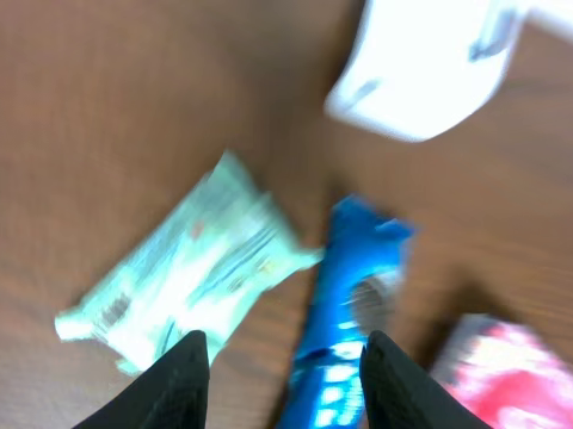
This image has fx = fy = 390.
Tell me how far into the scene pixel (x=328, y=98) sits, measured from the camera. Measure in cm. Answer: It's 27.3 cm away.
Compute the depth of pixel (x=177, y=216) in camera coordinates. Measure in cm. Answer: Roughly 20.4 cm from the viewpoint.
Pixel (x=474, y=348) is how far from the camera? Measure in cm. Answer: Depth: 22.1 cm.
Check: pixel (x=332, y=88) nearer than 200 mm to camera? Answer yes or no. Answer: no
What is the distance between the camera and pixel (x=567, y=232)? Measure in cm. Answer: Maybe 32.1 cm.
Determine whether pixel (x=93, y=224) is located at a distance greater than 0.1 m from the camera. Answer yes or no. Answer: yes
